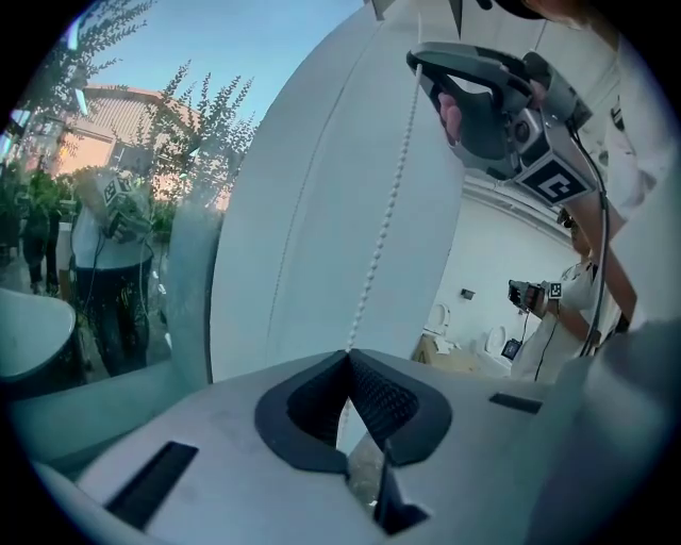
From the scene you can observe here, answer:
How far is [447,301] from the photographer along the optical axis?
2.076 m

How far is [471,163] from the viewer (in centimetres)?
11.0

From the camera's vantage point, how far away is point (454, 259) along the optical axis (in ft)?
6.870

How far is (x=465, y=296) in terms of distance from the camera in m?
1.975

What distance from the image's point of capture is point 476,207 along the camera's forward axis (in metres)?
1.998

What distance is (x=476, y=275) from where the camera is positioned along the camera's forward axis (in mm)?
1954

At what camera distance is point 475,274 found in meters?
1.962

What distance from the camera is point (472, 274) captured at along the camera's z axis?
1974mm
